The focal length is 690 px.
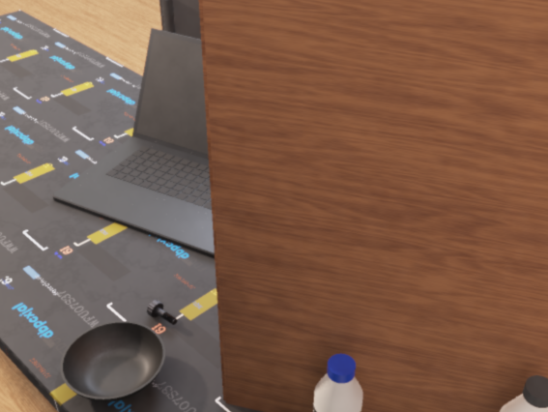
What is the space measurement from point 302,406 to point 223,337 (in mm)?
136

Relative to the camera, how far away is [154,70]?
1340 mm

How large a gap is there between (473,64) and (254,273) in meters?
0.318

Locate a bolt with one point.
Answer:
(158, 310)

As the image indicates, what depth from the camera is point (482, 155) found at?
0.571 meters

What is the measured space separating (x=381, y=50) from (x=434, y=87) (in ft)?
0.171

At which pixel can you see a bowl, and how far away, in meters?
[112, 361], 0.921 meters

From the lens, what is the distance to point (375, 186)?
619 millimetres

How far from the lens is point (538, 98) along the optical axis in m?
0.530

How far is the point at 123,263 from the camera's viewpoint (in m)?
1.087

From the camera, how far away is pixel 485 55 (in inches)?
20.59

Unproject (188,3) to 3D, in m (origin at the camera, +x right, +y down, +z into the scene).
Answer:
(-0.220, -0.525, 1.806)

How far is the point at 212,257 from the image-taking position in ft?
3.592

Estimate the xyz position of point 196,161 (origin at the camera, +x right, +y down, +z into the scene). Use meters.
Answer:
(-0.146, -0.085, 1.306)

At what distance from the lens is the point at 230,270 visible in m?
0.731
